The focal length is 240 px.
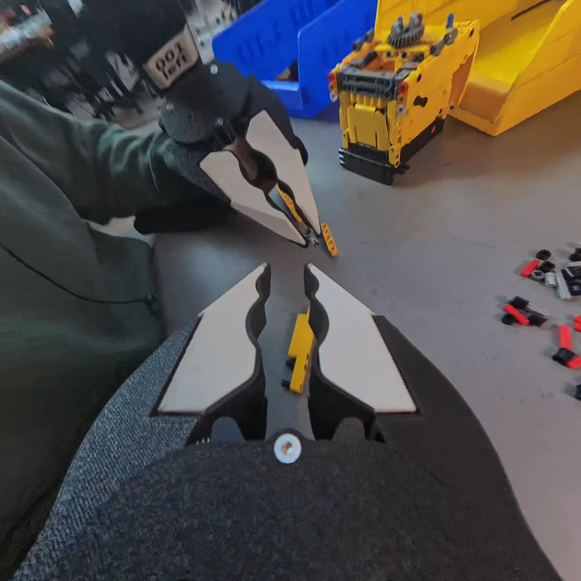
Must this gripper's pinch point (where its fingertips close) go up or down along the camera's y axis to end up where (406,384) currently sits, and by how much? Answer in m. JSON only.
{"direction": "down", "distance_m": 0.041}

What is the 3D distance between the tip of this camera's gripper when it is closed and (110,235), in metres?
0.277

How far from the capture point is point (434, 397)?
6.6 centimetres

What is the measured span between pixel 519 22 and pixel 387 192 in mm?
340

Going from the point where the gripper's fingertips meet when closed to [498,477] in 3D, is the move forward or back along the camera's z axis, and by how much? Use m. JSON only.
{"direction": "back", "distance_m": 0.102}

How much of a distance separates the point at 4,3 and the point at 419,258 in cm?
592.5

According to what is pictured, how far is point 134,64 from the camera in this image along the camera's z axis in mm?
158

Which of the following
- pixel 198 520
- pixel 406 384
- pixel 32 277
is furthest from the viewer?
pixel 32 277

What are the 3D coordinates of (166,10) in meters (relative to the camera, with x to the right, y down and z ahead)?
(-0.071, -0.160, 0.139)

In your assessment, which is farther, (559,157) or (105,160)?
(105,160)

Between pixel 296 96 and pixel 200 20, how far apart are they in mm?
5798

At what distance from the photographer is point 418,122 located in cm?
23.5

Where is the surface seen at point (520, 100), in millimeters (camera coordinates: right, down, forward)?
(214, -177, 227)

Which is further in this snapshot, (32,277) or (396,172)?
(396,172)

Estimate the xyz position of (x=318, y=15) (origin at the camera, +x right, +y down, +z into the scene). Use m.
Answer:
(0.055, -0.551, 0.488)

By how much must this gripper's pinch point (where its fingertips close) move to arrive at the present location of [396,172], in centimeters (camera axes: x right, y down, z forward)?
(11.2, -11.0, 10.6)

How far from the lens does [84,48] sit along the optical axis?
8.099 feet

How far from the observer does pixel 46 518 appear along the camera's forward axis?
176 millimetres

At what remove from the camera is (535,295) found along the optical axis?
176 mm

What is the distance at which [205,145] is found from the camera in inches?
7.39

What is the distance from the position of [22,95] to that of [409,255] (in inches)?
17.58

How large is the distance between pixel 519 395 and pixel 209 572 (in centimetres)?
19.5

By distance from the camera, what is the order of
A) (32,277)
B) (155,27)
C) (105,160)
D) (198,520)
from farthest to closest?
(105,160), (32,277), (155,27), (198,520)

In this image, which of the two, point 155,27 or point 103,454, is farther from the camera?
point 155,27

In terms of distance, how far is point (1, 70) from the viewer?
78.23 inches

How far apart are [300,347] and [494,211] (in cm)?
21.0

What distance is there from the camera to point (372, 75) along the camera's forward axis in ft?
0.676
